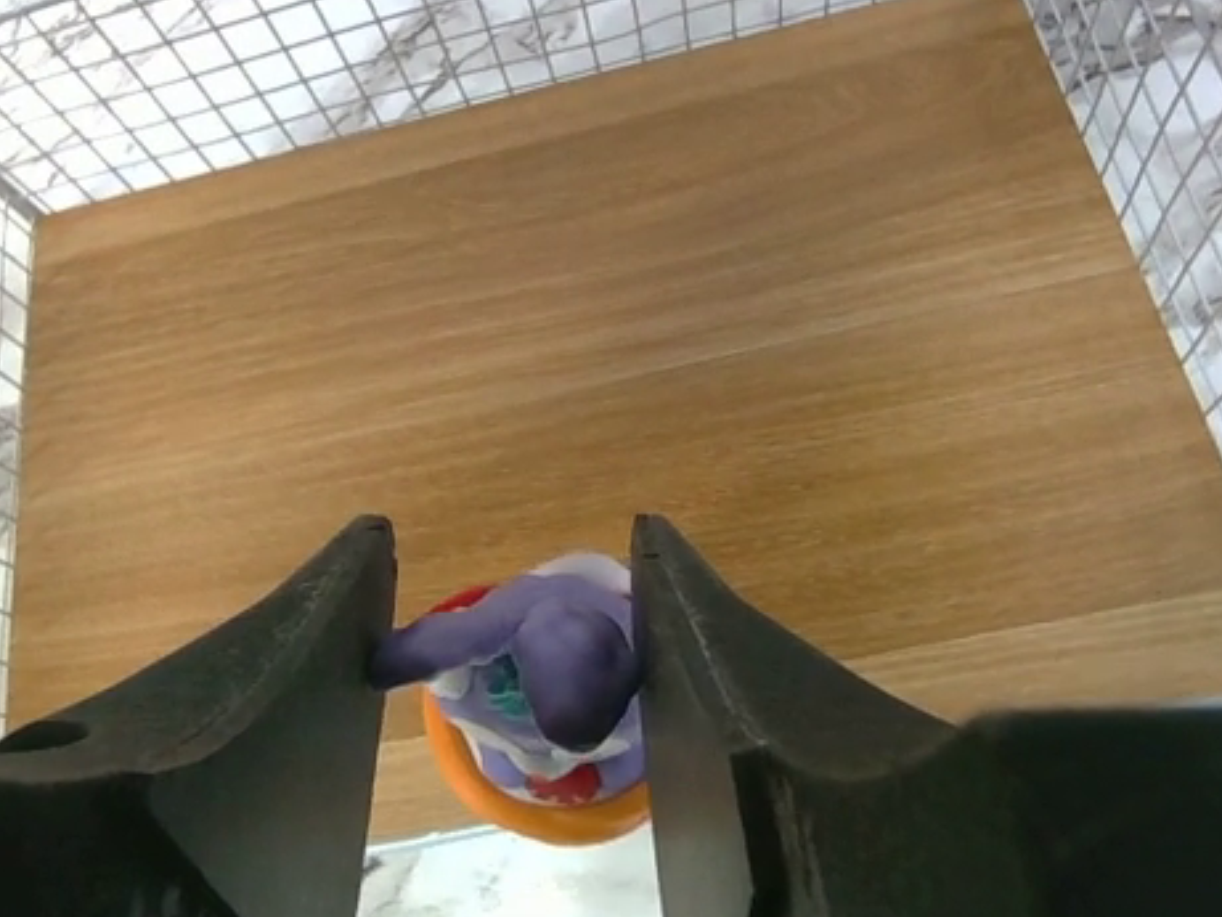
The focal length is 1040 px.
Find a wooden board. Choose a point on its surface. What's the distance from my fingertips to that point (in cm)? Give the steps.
Where the fingertips would meet: at (510, 544), depth: about 14.9 cm
Wooden board: at (796, 292), depth: about 25.6 cm
Forward = object depth - fingertip depth = 25.6 - 14.9 = 10.7 cm
Right of the fingertips: about 6.6 cm
Down from the fingertips: about -4.7 cm
Distance = sqrt(forward^2 + right^2 + down^2) = sqrt(10.7^2 + 6.6^2 + (-4.7)^2) = 13.4 cm
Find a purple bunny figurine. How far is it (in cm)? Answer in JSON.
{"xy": [531, 666], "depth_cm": 13.1}
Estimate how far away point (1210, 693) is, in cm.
21.0
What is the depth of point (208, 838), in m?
0.067
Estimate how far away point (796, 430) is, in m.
0.243
